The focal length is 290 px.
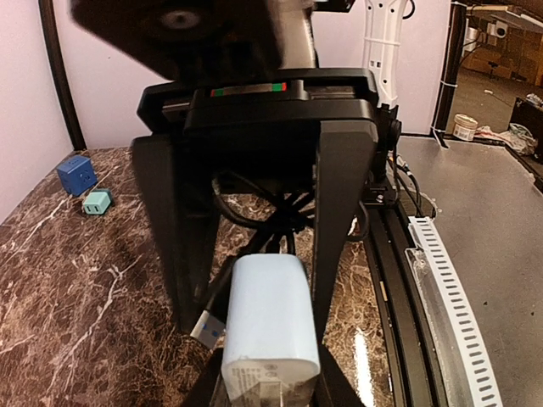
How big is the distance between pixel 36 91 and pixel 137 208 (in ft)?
1.609

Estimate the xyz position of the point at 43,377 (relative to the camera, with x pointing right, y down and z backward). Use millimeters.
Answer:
(-252, 197, -224)

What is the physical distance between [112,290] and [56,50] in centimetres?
69.3

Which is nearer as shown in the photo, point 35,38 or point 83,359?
point 83,359

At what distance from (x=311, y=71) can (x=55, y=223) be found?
0.533 metres

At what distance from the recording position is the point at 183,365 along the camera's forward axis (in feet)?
0.851

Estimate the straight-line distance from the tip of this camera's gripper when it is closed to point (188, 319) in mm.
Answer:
35

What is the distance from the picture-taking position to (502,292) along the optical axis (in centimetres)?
29.2

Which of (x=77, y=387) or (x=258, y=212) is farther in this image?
(x=258, y=212)

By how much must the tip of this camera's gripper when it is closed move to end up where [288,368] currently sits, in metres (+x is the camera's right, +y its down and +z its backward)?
(0.004, -0.012, 0.026)

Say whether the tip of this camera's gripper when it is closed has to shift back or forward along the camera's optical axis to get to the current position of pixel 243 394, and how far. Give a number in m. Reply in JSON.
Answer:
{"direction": "back", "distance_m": 0.023}

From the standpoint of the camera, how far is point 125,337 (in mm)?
281

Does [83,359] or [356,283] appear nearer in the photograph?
[83,359]

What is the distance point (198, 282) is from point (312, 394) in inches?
2.57

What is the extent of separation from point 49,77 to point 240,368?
88.2cm

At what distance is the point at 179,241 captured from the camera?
0.104 metres

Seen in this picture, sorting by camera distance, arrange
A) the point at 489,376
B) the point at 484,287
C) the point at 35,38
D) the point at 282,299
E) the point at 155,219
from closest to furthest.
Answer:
the point at 282,299, the point at 155,219, the point at 489,376, the point at 484,287, the point at 35,38

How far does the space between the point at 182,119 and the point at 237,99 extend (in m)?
0.030

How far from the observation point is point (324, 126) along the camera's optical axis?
0.095m

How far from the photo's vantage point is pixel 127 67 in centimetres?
63.0

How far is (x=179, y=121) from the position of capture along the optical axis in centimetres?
12.2

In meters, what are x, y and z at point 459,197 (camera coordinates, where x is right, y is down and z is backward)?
(0.364, -0.013, -0.460)

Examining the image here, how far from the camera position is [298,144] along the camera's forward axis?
11.2cm

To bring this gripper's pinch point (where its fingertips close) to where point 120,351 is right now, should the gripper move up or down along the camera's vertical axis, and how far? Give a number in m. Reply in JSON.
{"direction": "down", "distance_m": 0.108}

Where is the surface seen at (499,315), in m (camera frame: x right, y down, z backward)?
(0.297, 0.139, -0.266)

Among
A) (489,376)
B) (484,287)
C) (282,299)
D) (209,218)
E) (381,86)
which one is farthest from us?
(381,86)

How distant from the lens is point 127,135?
75.0cm
